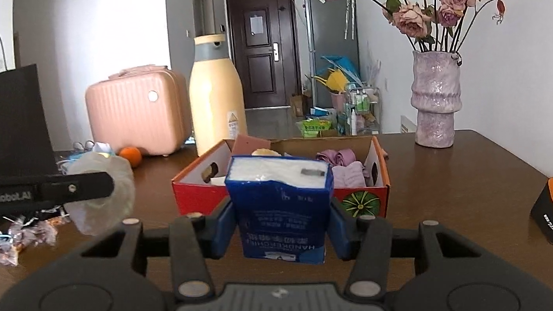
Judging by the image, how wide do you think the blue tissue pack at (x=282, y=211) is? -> The blue tissue pack at (x=282, y=211) measures 43 millimeters across.
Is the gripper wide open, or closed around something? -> Closed around something
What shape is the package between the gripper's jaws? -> Roughly a rectangular block
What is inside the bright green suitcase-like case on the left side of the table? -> The case is pink, and it's closed.
